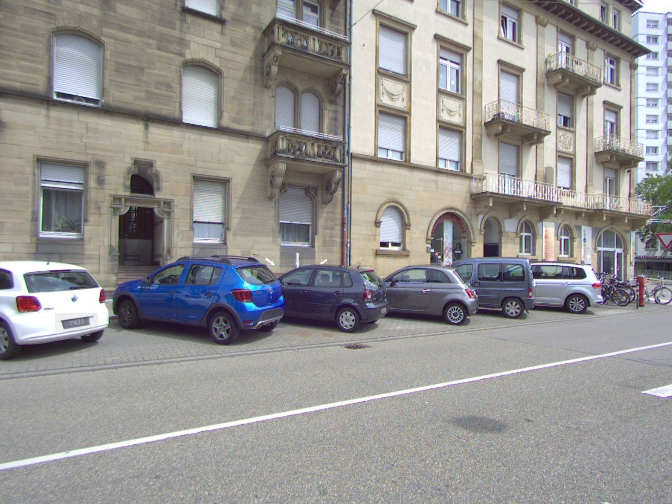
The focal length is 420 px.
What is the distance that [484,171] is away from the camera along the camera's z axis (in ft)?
65.5

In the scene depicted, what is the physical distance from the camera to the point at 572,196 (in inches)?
997

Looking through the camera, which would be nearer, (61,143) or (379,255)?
(61,143)

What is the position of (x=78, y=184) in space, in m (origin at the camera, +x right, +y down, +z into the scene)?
(-7.55, -1.89, 12.17)

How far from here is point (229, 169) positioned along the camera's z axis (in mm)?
14276

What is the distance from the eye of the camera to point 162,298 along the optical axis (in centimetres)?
860

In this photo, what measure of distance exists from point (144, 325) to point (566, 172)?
983 inches

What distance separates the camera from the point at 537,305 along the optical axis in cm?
1480

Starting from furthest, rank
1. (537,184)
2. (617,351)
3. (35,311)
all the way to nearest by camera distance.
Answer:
1. (537,184)
2. (617,351)
3. (35,311)

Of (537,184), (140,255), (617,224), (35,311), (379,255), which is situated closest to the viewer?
(35,311)

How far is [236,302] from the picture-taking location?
7919mm

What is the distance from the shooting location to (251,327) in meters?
9.46

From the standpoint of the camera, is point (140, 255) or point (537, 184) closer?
point (140, 255)

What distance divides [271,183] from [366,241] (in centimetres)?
484

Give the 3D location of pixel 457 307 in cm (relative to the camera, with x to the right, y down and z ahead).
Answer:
(322, 141, 1119)

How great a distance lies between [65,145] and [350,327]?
9.45 m

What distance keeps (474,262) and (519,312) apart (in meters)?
2.06

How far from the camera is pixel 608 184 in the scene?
28.3 metres

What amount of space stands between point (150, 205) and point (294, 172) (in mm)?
5166

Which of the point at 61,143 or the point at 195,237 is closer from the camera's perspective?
the point at 61,143

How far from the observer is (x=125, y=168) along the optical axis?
12.8m

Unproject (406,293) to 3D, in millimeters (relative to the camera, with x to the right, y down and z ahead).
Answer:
(1940, 1115, 11697)

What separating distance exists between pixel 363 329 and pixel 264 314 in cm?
258
